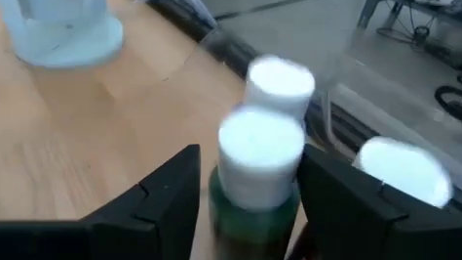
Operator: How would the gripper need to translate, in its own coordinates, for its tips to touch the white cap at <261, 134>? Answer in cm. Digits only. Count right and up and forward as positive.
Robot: 0.3, 1.4, -1.0
